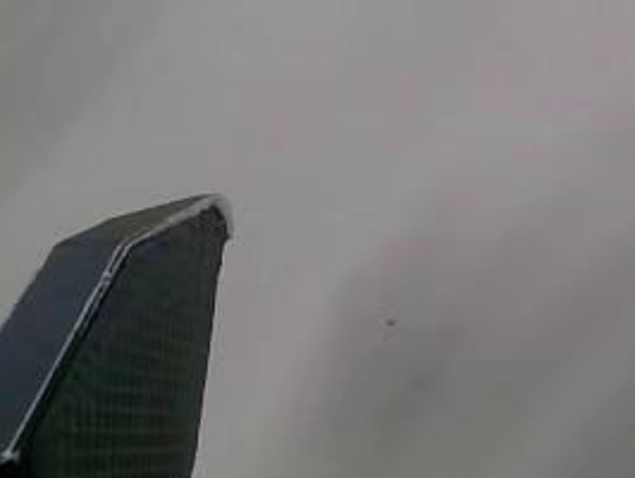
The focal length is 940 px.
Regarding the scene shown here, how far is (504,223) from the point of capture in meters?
0.146

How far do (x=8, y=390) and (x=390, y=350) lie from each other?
0.082 metres

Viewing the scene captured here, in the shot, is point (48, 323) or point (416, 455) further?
point (416, 455)

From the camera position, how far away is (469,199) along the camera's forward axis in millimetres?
151

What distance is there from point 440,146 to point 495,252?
0.98 inches

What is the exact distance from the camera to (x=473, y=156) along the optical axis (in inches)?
6.13

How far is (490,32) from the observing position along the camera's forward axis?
16.9 cm

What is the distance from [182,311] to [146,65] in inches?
5.05

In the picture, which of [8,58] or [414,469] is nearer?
[414,469]

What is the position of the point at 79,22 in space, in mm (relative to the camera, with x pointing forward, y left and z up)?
(229, 55, 51)

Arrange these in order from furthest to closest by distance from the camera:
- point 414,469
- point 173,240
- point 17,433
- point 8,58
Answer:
point 8,58, point 414,469, point 173,240, point 17,433

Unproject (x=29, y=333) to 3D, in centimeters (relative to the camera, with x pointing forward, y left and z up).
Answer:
(7.2, 2.0, -0.7)

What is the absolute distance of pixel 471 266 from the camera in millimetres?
144

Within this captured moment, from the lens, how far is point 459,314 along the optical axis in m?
0.141

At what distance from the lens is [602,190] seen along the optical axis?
141mm

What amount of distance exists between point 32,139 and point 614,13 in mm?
126

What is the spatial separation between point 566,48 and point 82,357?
4.53 inches

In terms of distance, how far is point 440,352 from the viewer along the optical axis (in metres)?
0.139

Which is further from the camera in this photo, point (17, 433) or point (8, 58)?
point (8, 58)

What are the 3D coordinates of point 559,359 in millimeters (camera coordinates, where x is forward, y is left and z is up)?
(129, -34, -17)

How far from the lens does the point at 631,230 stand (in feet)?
0.441

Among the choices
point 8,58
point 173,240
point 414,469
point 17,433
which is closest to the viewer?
point 17,433

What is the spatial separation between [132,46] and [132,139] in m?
0.029
